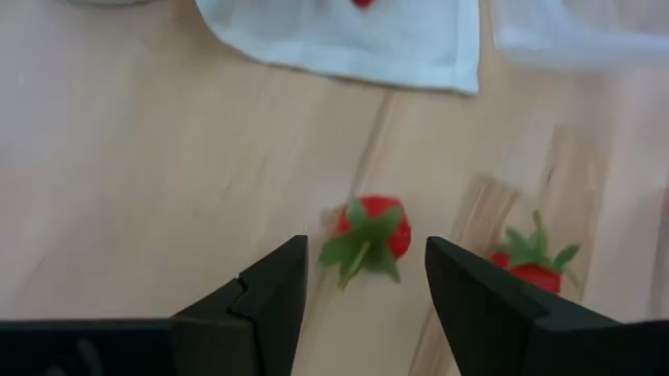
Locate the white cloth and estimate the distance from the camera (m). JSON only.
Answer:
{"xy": [345, 42], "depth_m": 0.173}

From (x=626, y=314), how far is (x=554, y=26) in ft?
0.582

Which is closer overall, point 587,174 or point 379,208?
point 379,208

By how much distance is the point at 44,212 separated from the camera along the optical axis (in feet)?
0.456

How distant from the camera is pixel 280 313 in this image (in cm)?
7.3

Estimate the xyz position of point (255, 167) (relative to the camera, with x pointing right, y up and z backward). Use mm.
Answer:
(-39, 11, -160)

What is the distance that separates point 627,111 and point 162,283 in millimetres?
283

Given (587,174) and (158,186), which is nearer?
(158,186)

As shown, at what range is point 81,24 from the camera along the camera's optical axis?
152 mm

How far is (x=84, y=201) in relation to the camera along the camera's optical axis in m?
0.143

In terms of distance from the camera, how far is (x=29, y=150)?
0.463 ft

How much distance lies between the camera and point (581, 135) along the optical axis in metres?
0.202

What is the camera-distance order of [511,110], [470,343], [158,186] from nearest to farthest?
[470,343] → [158,186] → [511,110]

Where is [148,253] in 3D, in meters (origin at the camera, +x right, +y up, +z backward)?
(-0.081, -0.027, -0.145)

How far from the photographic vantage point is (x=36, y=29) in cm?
14.8

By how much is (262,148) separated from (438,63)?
107 mm

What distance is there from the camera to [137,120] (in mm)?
152

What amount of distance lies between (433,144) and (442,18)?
0.075m
